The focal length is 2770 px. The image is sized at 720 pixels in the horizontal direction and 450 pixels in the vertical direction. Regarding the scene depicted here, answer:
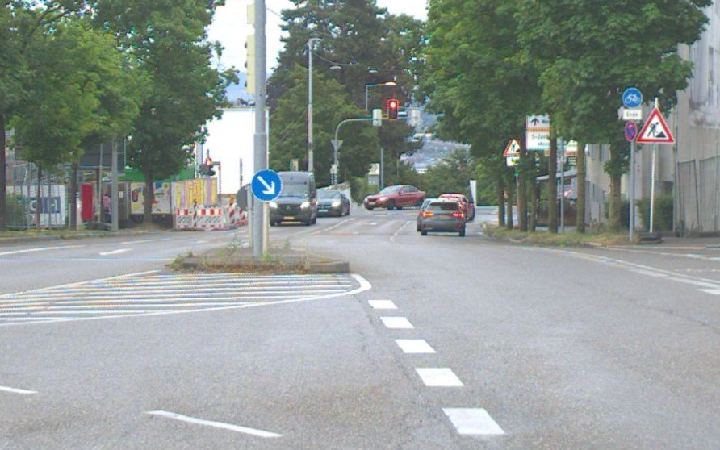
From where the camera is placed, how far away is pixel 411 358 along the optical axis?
2005 centimetres

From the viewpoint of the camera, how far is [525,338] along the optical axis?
877 inches

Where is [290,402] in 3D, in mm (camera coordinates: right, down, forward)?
(-415, 1040, 16378)

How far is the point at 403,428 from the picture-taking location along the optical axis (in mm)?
14964

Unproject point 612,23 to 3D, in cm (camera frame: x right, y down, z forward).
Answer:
(541, -429, 5938)

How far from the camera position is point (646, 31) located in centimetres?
5920

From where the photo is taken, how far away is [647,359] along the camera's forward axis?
66.2 ft

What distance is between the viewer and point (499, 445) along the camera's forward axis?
14220mm

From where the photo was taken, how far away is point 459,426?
49.5 feet

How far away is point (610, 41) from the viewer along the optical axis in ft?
201

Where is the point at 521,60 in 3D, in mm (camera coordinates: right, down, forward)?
(4504, -4562, 77484)

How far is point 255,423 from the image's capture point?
15.2 meters
